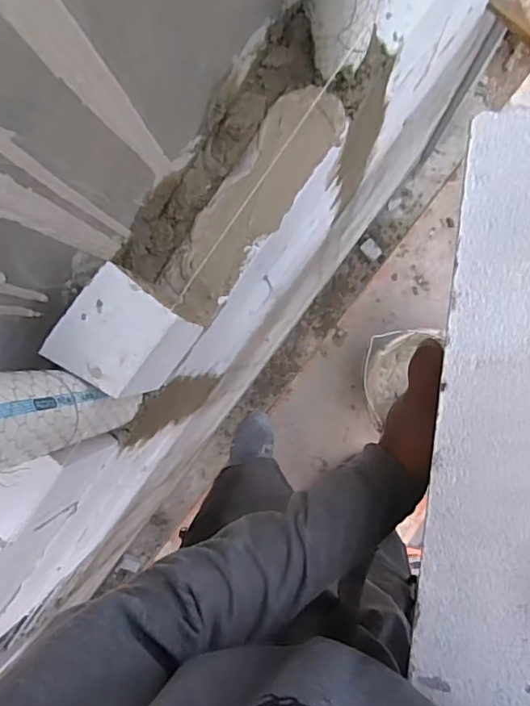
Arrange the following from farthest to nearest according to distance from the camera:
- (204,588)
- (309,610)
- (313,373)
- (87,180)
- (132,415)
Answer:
1. (313,373)
2. (132,415)
3. (87,180)
4. (309,610)
5. (204,588)

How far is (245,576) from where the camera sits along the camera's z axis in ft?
1.098

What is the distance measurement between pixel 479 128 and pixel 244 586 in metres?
0.281

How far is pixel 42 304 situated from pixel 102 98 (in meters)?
0.243

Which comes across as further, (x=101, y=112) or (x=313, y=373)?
(x=313, y=373)

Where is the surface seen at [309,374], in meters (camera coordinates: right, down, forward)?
(0.111, 0.060, 1.325)

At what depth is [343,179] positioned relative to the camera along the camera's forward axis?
1.079m

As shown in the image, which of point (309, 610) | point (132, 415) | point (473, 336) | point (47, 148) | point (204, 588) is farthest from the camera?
point (132, 415)

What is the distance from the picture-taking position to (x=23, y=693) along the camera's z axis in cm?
22.2

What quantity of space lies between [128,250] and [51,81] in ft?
1.075

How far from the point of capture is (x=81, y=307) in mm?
632

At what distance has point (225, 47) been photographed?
707 mm

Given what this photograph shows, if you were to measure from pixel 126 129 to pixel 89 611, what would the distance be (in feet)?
1.624

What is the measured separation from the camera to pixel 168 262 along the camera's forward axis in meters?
0.833

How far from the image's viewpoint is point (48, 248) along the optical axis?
61.5cm

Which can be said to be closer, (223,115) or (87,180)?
(87,180)

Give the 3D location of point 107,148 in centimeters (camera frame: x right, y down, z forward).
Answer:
(-15.9, -20.3, 60.1)

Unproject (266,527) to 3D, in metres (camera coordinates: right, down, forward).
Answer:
(0.001, 0.122, 0.362)

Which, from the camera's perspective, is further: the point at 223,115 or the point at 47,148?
the point at 223,115

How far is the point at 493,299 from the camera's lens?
24.8 cm

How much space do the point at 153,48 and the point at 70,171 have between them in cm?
14.3

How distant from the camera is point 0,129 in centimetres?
45.4

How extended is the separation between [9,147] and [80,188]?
0.128m
